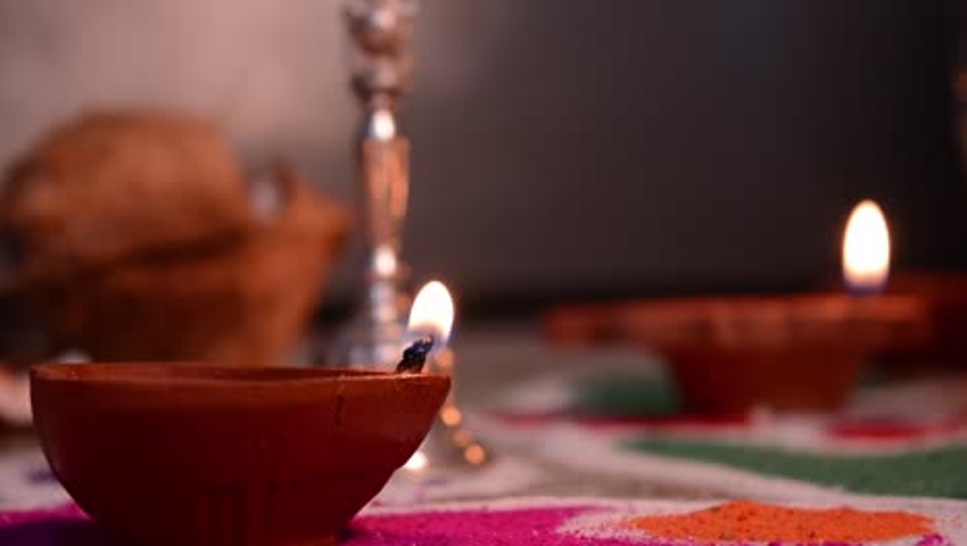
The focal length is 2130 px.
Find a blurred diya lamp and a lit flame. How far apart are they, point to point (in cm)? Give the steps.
Blurred diya lamp: pixel (769, 331), depth ≈ 61.5 cm
Lit flame: pixel (866, 249), depth ≈ 59.5 cm
Difference in the image plane ≈ 3.4 cm
Depth difference = 61.5 - 59.5 = 2.0 cm
Straight-line distance = √(difference in the image plane² + depth difference²) = √(3.4² + 2.0²) = 3.9 cm
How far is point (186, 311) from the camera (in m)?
0.70
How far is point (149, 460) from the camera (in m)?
0.41
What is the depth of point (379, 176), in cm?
55.9
